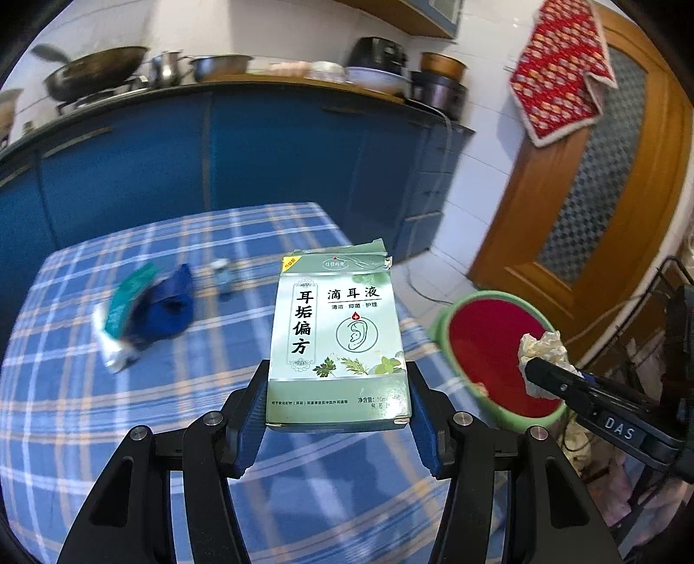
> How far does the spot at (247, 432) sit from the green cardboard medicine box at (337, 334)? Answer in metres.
0.055 m
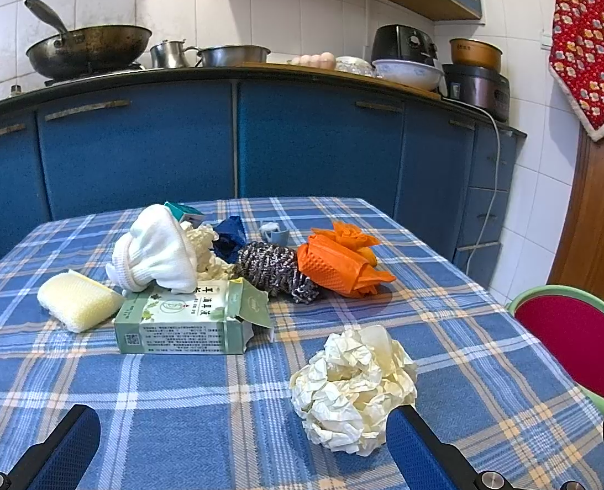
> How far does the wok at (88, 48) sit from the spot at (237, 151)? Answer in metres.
0.431 m
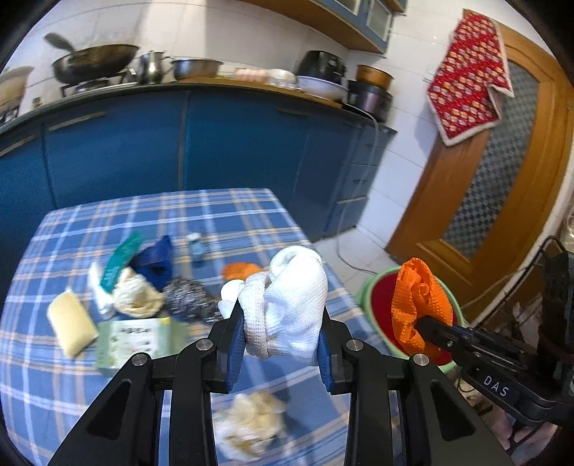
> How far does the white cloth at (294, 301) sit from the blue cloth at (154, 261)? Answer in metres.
0.220 m
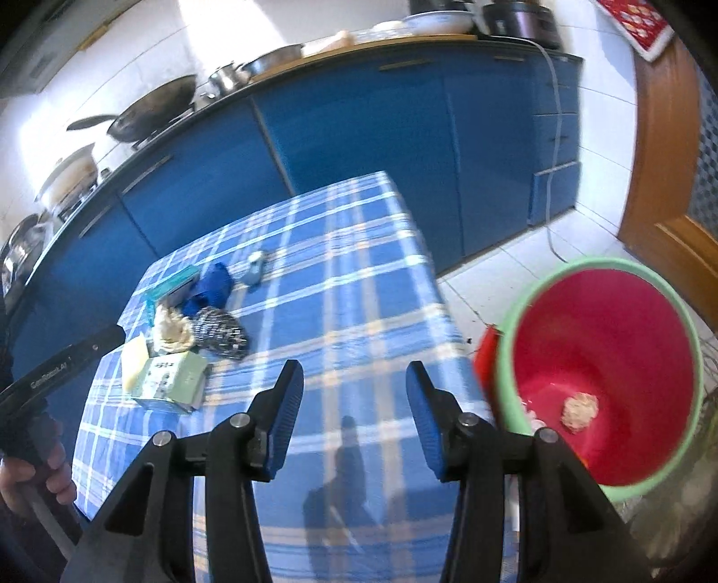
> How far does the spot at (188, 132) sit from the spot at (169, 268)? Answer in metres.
0.297 m
